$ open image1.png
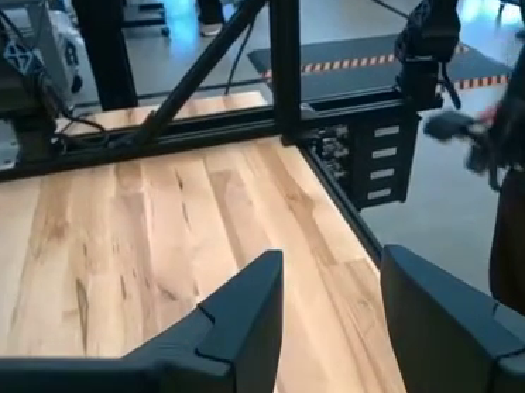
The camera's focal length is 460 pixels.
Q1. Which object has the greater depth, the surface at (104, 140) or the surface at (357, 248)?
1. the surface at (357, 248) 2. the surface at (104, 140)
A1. 2

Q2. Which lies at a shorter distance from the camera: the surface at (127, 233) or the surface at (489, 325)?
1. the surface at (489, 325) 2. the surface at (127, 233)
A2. 1

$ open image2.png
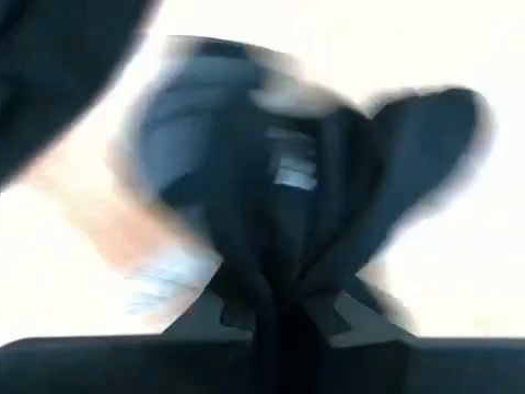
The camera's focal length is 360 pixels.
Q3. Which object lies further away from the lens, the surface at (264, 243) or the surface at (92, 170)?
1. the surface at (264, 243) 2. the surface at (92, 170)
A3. 2

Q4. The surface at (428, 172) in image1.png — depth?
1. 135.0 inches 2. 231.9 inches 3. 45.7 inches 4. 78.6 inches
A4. 4

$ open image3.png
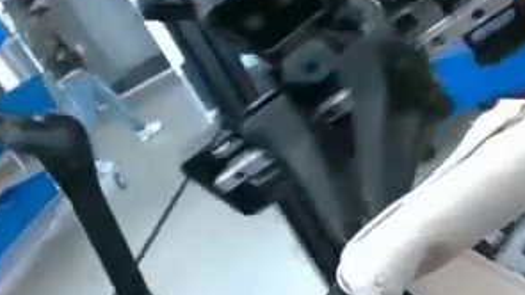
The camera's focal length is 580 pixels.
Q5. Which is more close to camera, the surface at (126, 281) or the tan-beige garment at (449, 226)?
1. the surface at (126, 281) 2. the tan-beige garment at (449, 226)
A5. 2

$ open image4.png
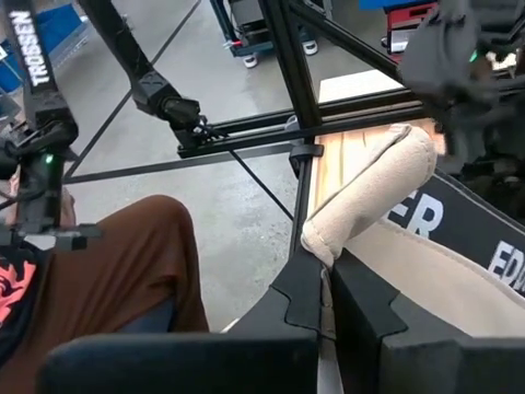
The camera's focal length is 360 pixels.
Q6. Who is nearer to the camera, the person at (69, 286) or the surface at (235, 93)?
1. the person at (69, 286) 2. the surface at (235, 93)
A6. 1

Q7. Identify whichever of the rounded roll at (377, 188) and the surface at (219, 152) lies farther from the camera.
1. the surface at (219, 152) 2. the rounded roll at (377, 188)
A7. 1

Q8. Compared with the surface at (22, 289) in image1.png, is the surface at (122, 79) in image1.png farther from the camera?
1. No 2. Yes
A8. 2

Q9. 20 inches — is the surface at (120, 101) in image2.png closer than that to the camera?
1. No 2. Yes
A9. 2

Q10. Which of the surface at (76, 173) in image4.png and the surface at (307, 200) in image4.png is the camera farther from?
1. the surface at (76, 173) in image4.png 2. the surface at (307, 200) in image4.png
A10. 1

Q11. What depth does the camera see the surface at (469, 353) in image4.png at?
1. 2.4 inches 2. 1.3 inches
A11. 2

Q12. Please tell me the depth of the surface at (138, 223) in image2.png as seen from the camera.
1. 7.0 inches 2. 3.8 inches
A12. 1

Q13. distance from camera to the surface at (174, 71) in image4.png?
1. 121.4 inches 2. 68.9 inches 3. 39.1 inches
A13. 1

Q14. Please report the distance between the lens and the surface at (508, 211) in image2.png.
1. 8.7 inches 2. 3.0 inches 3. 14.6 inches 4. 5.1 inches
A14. 1

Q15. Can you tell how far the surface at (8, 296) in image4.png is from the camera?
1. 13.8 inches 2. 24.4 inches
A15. 2

